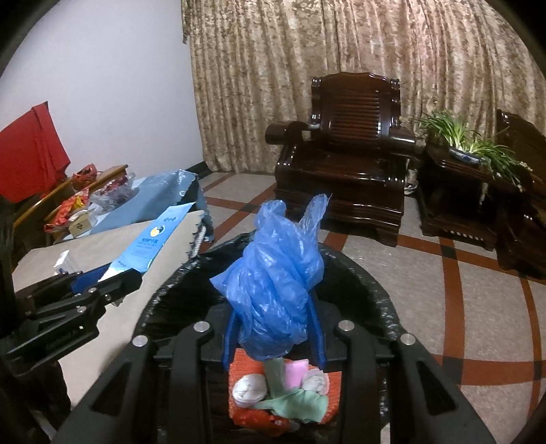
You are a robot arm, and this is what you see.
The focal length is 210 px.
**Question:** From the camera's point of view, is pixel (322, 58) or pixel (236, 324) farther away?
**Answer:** Pixel (322, 58)

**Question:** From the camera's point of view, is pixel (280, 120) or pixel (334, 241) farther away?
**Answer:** Pixel (280, 120)

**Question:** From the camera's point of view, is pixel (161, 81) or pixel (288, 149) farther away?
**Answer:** Pixel (161, 81)

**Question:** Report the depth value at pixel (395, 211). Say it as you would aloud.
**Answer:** Ninety-four centimetres

